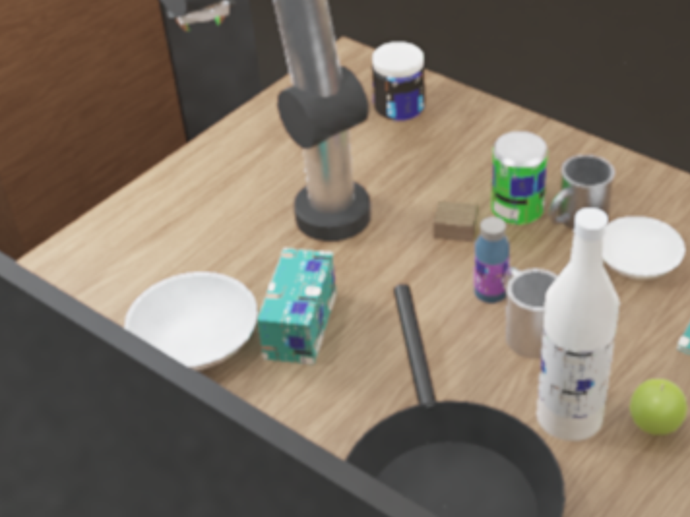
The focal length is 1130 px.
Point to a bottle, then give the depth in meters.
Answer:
(578, 337), 1.151 meters

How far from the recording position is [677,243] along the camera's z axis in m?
1.46

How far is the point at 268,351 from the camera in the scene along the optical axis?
1.38 m

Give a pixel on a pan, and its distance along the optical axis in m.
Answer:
(466, 461), 1.250 m

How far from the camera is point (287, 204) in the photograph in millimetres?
1607

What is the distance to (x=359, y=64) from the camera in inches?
73.22

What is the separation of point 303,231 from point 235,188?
0.493ft

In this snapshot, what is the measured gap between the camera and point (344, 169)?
4.889ft

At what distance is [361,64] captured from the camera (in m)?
1.86

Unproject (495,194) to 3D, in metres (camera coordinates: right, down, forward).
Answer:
(0.205, -0.087, 1.529)

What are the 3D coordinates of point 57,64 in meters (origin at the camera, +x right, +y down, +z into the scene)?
(-0.609, -0.413, 2.459)

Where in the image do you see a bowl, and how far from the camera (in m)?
[194, 318], 1.445 m

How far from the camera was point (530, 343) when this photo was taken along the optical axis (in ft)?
4.41

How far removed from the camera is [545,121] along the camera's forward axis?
1716 millimetres
